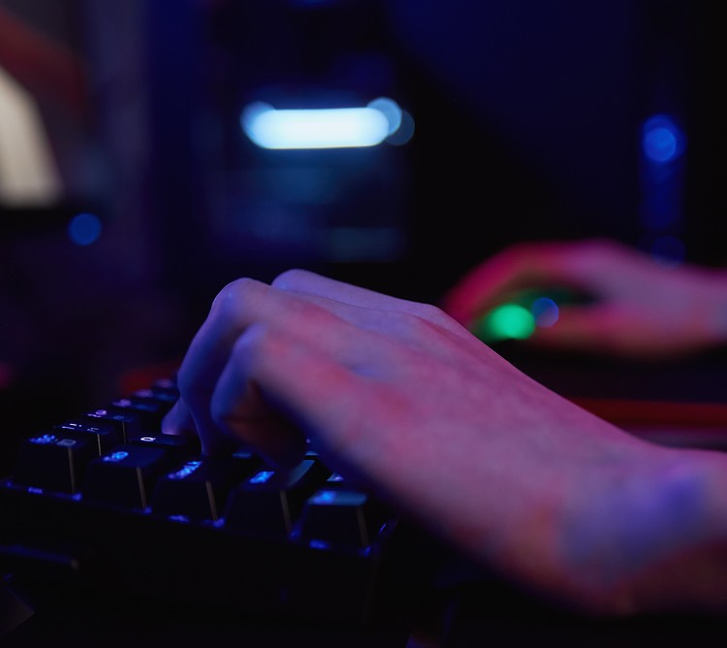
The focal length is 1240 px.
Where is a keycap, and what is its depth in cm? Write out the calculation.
Location: (200, 486)
Endpoints: (151, 507), (259, 461)
Span in pixels = √((259 - 151)² + (507 - 461)²) = 117 px
True span ≈ 2.2 cm
Distance = focal length × true span / span in pixels = 1240 × 2.2 / 117 = 23.3 cm
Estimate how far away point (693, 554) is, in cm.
22.7
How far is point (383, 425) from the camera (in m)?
0.23
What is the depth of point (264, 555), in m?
0.23
